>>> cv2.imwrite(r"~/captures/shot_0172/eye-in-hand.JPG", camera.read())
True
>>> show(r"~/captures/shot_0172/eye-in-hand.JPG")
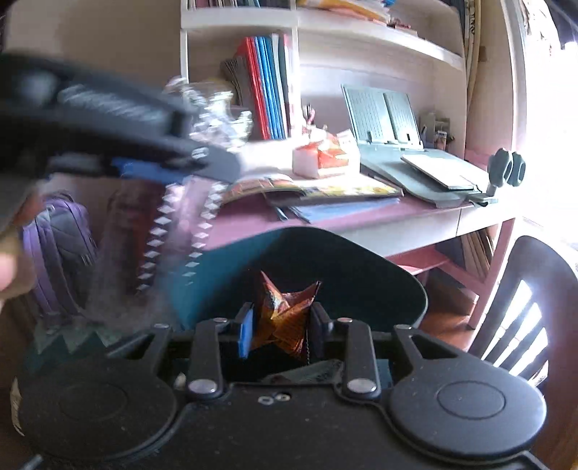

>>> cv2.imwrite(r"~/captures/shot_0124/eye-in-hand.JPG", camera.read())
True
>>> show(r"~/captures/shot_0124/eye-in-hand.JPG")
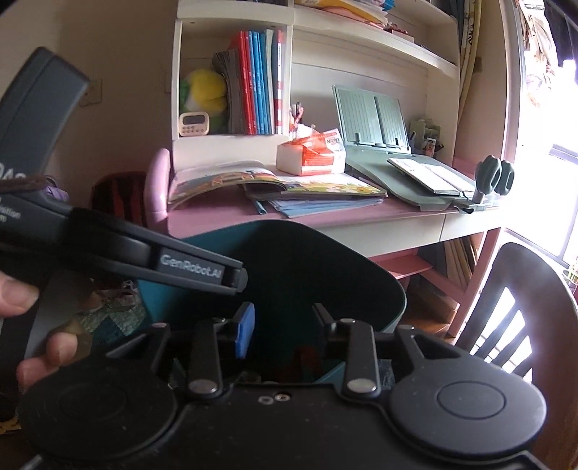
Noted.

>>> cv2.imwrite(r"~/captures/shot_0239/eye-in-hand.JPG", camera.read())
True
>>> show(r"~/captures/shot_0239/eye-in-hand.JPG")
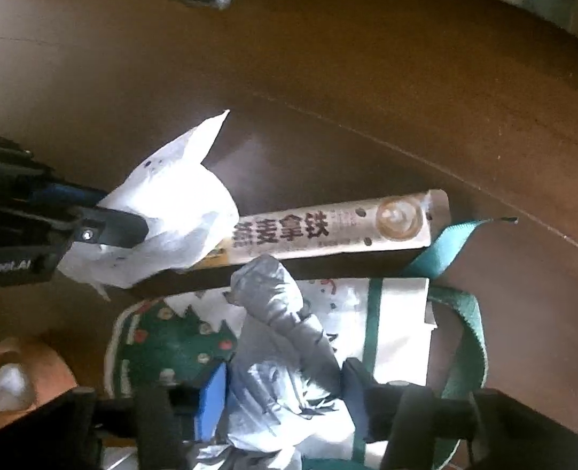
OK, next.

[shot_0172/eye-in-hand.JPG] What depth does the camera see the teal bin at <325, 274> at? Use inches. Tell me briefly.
Somewhere near 14.7in.

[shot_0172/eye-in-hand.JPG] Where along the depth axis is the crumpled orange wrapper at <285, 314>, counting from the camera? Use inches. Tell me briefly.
It's 5.0in away.

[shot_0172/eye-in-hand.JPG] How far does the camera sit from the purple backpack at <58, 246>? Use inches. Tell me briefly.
Its depth is about 22.3in.

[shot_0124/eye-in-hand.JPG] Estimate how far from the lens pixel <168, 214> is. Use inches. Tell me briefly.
About 14.9in from the camera.

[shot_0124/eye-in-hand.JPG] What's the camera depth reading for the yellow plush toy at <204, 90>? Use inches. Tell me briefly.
I'd estimate 23.6in.

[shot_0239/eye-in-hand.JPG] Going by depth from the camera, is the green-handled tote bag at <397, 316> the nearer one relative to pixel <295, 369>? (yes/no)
no

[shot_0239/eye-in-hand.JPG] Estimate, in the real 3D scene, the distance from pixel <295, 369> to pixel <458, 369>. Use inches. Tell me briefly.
Looks like 4.4in.

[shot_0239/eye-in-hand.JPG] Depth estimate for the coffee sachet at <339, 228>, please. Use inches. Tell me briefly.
Depth: 8.0in.

